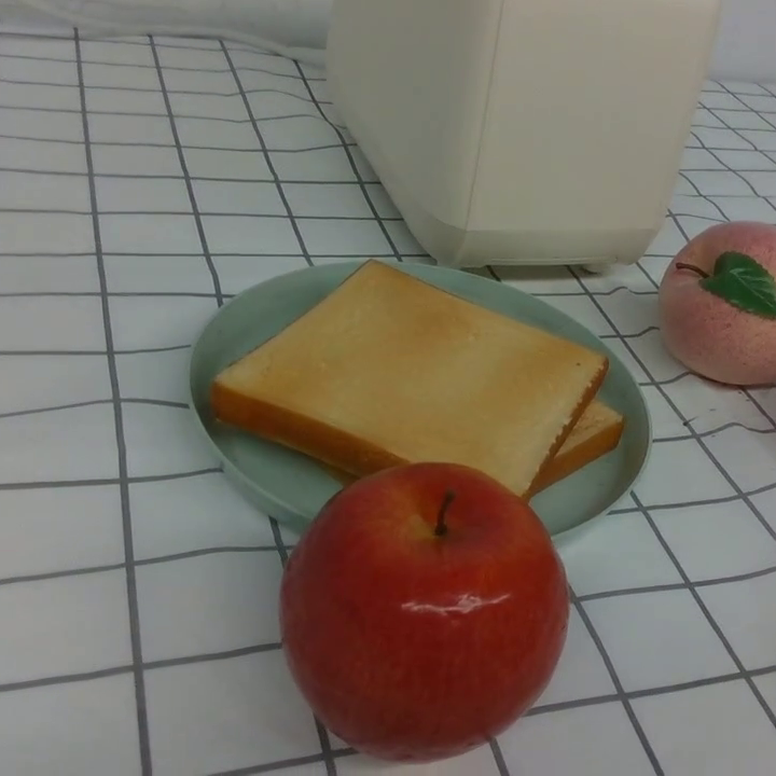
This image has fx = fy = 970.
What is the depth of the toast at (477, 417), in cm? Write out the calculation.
Physical size ≈ 13.4 cm
Endpoints: (273, 337), (589, 462)
Size in the image = √((589 − 273)² + (462 − 337)²) = 340 px
Depth = focal length × physical size / size in the image = 970 × 13.4 / 340 = 38.2 cm
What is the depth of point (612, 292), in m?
0.536
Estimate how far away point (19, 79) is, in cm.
59.5
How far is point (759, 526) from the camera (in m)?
0.399
